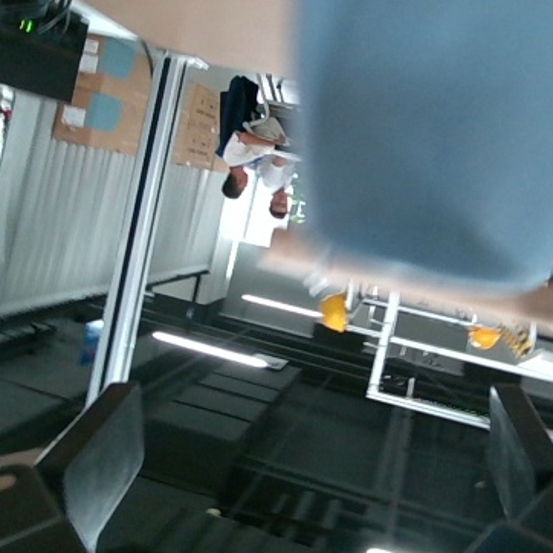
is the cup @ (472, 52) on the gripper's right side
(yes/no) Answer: yes
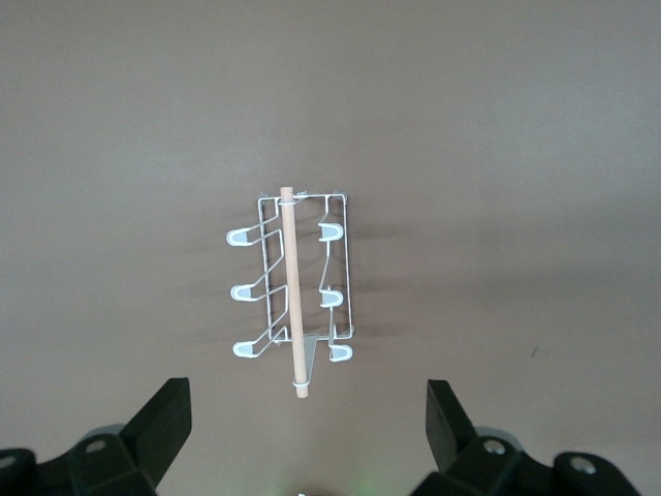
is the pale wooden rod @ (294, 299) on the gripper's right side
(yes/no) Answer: no
